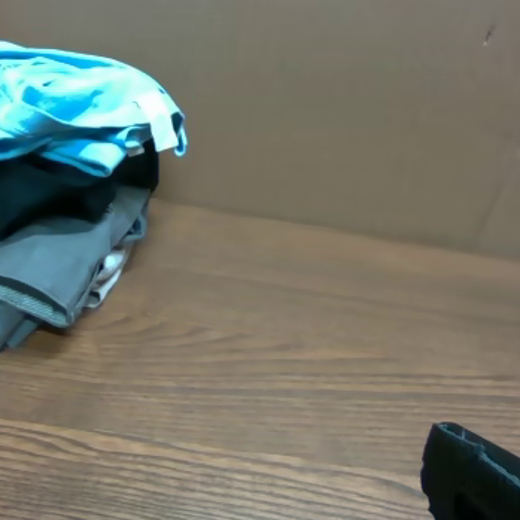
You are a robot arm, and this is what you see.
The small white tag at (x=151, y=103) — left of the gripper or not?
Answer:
Yes.
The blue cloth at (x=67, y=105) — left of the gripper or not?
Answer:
Yes.
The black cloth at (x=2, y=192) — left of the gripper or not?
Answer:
Yes.
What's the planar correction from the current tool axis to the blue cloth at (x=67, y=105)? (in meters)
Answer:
0.091 meters left and 0.026 meters up.
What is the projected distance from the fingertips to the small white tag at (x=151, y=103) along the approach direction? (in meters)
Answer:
0.328 meters.
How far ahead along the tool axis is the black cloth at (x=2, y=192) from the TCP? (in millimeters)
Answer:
244 millimeters.
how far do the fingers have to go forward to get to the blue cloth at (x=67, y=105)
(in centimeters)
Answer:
28.6 centimeters.
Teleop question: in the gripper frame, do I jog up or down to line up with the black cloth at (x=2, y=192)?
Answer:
Down.
